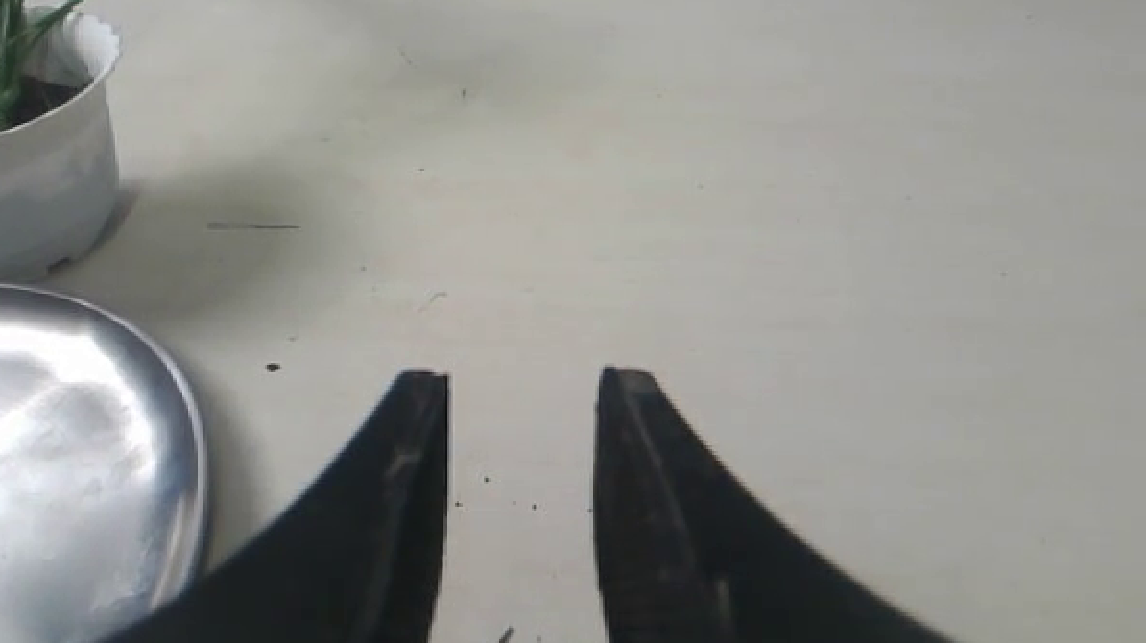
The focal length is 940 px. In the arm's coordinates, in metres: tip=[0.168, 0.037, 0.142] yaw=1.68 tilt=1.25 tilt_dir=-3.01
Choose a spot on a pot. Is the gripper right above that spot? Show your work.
Pot: pixel (14, 177)
Where the gripper would land: below the image
Error right in the image ≈ -0.202 m
Error up in the image ≈ 0.216 m
Image right, in the arm's axes = (cos(yaw), sin(yaw)) = (cos(1.68), sin(1.68)) = (-0.109, 0.994)
Image up, in the arm's axes = (-sin(yaw), cos(yaw)) = (-0.994, -0.109)
Move = error right * image right + error up * image up = -0.202 * (-0.109, 0.994) + 0.216 * (-0.994, -0.109) = (-0.193, -0.224) m
Goal = tip + move = (0.168, 0.037) + (-0.193, -0.224) = (-0.025, -0.187) m
Length of the move = sqrt((-0.193)^2 + (-0.224)^2) = 0.296 m
Lined up (within 0.02 m)? 0.296 >= 0.02, so no
